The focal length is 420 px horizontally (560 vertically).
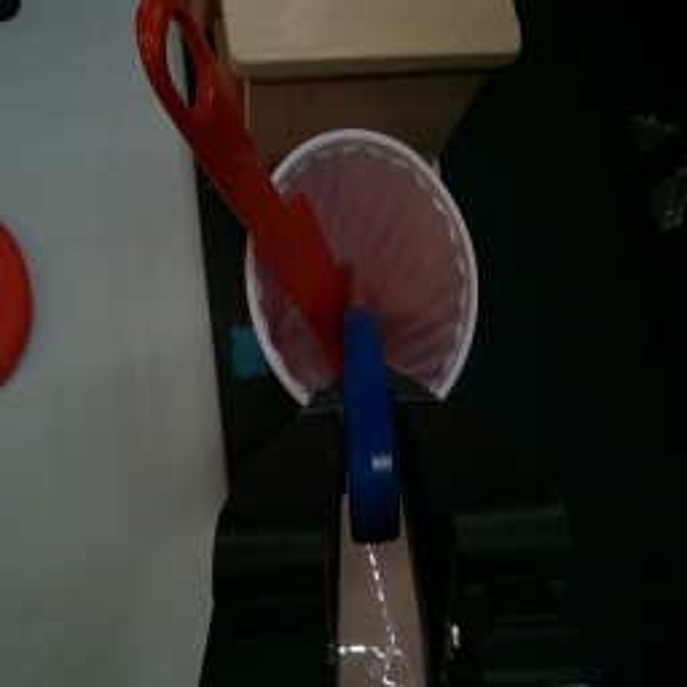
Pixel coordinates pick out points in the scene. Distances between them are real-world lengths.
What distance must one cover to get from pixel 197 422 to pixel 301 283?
4.43 inches

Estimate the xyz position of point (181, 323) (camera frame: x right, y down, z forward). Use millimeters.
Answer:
(-103, -8, 264)

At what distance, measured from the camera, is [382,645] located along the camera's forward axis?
0.837 ft

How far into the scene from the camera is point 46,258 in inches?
10.00

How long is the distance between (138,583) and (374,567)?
0.449 ft

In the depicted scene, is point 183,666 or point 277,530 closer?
point 277,530

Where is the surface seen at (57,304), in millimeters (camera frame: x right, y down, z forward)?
(-173, -17, 250)

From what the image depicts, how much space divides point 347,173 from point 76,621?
224 mm

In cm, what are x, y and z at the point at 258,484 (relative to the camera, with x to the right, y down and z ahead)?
(-1.7, 2.1, 8.2)

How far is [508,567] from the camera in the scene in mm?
71

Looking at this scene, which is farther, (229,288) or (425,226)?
(229,288)

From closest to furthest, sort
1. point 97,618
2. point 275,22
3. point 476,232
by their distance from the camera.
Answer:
point 275,22 < point 97,618 < point 476,232

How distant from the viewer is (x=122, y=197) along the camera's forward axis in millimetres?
272

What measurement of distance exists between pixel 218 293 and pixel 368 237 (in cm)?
10.8

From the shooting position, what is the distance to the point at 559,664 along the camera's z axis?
6.4cm

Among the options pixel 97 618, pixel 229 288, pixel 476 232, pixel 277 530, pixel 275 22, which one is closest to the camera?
pixel 277 530

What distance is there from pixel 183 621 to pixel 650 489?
1.112ft

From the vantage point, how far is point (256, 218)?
155 mm

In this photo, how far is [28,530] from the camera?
22.5 centimetres

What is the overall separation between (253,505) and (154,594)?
19.8 centimetres

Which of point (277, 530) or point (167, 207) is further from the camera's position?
point (167, 207)

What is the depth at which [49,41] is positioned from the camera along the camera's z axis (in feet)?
0.93

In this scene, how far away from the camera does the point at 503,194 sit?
0.35 m
